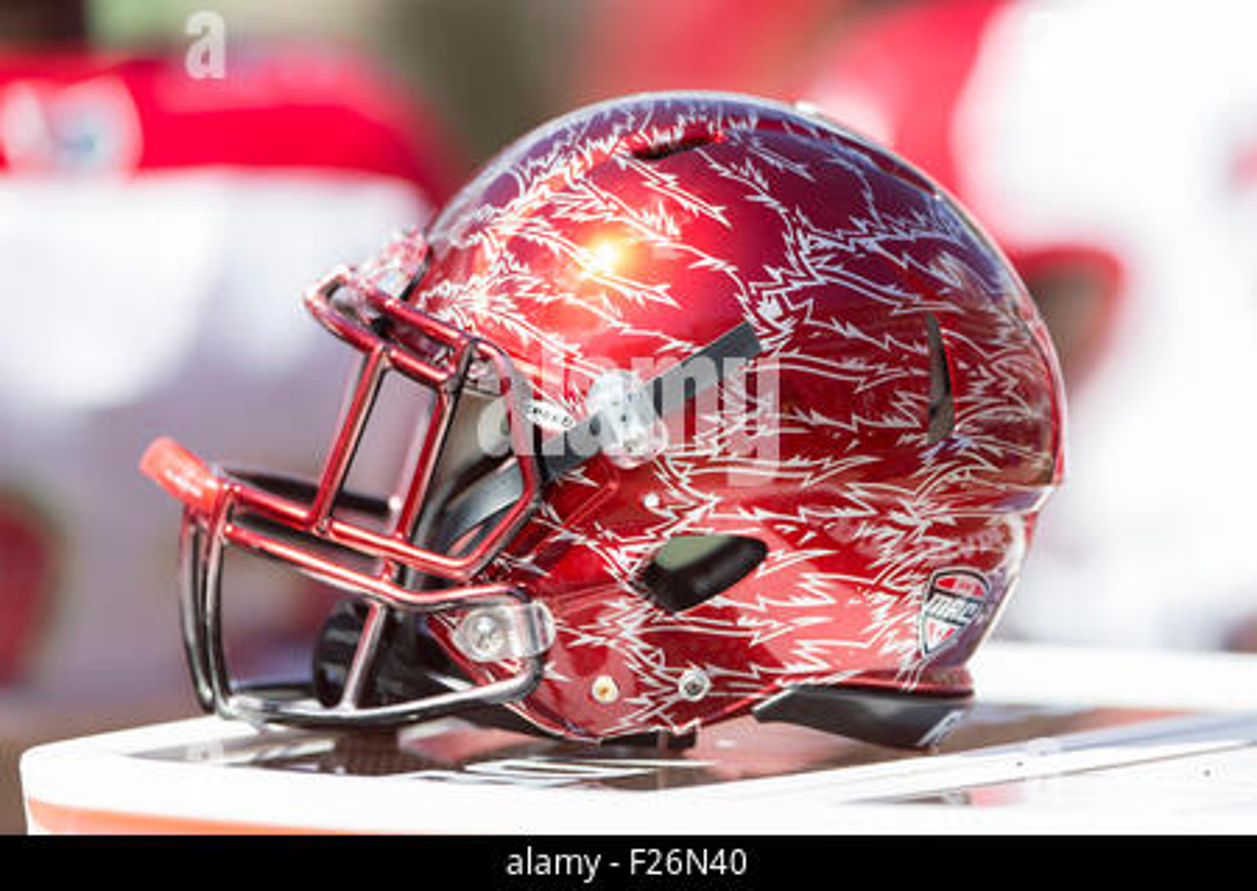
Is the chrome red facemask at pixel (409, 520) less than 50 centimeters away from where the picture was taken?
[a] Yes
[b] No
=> [b] No
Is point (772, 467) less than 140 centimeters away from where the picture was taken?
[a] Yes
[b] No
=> [a] Yes
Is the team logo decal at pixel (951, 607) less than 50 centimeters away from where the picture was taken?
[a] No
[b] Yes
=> [a] No
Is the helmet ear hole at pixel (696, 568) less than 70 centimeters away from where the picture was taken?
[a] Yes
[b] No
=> [b] No
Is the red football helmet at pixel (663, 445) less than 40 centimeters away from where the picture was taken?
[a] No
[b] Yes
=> [a] No
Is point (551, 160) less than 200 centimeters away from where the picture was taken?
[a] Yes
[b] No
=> [a] Yes
